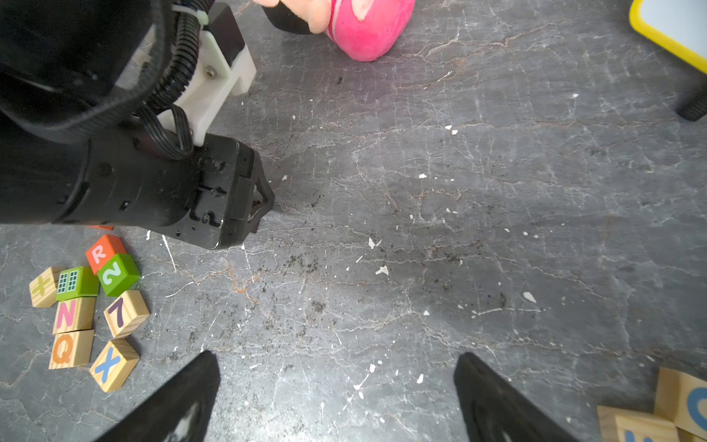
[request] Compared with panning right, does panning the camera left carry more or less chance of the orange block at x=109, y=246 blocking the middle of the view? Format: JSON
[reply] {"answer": "more"}
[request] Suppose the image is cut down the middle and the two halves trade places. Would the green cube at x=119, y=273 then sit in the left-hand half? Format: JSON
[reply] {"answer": "no"}
